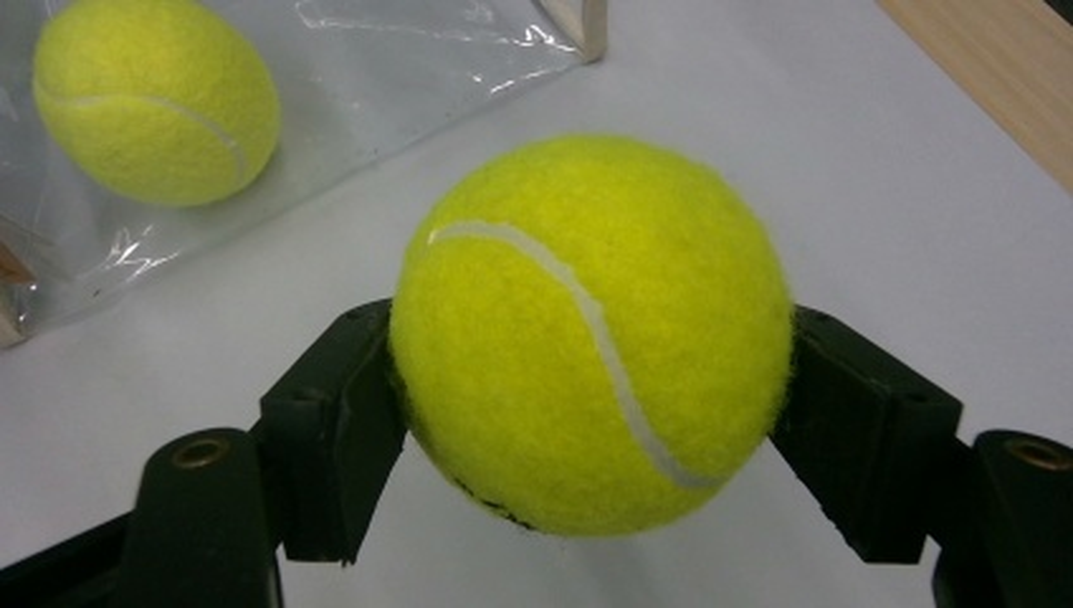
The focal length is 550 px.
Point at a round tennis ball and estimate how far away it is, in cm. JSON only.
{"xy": [593, 310], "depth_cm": 6.6}
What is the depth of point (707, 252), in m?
0.07
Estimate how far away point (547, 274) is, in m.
0.07
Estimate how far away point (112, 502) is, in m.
0.17
